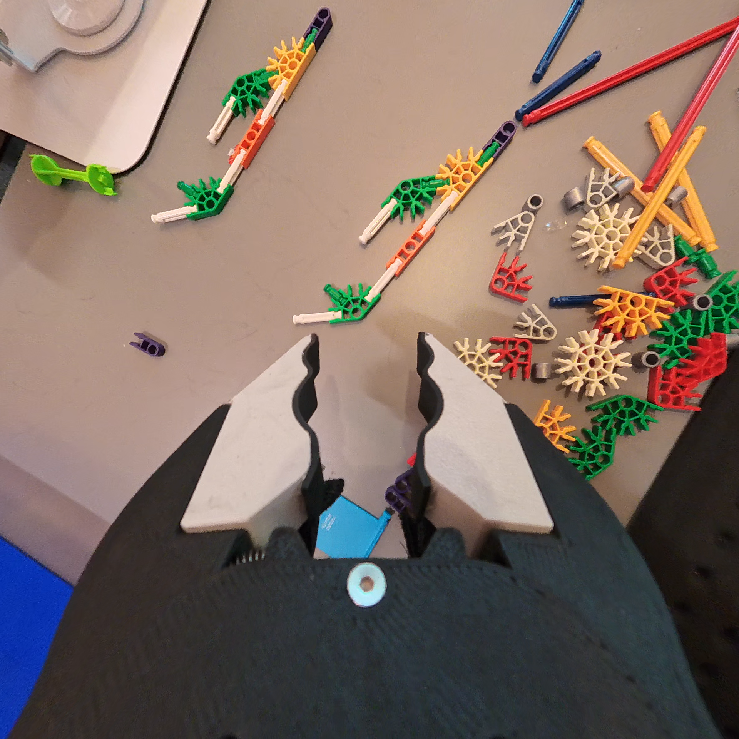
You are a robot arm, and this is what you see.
how far is it the purple clip at column 400, row 488 to the light blue panel at column 348, row 527
Give it in m. -> About 0.044 m
how far is it the spot at pixel column 198, row 247 to the spot at pixel column 468, row 407
Give it in m. -> About 0.223 m
how far is it the spot at pixel column 659, row 237 to the spot at pixel column 196, row 509
Give it in m. -> About 0.261 m
how far is it the spot at pixel column 193, row 378 to the spot at pixel column 694, row 36
Give it in m. -> About 0.377 m
Determine whether the light blue panel at column 348, row 527 is positioned at a distance of less than 0.36 m from the camera. (Y/N) -> Y
Compute the depth of the purple clip at column 400, row 488 in camera coordinates. Give it in m. -> About 0.199 m
